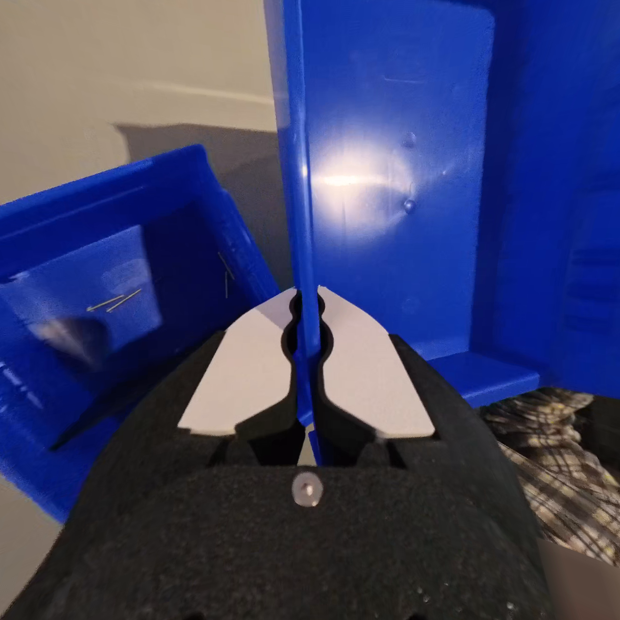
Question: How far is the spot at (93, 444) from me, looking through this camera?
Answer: 22.9 cm.

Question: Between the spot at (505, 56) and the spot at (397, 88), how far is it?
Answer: 8.2 cm.

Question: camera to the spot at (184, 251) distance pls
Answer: 27.9 cm.

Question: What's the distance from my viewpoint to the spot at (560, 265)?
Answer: 18.5 cm.

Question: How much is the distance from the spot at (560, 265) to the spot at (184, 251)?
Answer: 32.8 cm.

